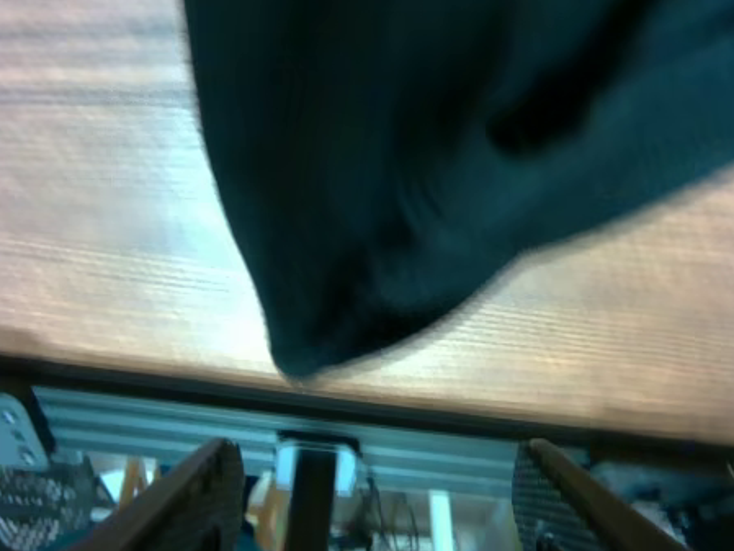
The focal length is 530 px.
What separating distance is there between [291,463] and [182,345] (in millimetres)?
88

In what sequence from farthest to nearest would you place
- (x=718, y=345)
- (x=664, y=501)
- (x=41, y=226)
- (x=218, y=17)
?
(x=664, y=501), (x=718, y=345), (x=41, y=226), (x=218, y=17)

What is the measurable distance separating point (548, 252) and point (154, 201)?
168 mm

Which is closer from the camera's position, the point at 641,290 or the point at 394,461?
the point at 641,290

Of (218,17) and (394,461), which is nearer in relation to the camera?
(218,17)

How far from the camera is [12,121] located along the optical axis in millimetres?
199

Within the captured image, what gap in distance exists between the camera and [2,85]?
7.50 inches

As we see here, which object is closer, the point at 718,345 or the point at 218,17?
the point at 218,17

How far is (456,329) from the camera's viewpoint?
0.26 meters

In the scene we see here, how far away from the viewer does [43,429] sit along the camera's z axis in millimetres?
291

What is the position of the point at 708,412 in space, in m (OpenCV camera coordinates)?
(0.195, 0.078, 0.297)

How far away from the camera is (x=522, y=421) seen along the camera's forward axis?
306 mm

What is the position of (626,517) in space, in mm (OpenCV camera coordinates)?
(31, 29, 63)

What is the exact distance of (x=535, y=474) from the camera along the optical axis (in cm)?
8.6

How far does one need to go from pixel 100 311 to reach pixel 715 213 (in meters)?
0.28

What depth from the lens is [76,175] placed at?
0.21 meters

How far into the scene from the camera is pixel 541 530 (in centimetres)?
8.3

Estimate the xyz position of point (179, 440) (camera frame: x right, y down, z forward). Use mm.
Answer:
(-104, 92, 297)

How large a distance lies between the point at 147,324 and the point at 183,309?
0.077 ft

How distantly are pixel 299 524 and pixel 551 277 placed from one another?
7.01 inches

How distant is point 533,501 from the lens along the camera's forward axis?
8.7cm

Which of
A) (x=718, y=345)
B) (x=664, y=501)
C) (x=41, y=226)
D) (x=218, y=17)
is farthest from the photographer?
(x=664, y=501)

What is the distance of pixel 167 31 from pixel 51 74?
0.05 metres
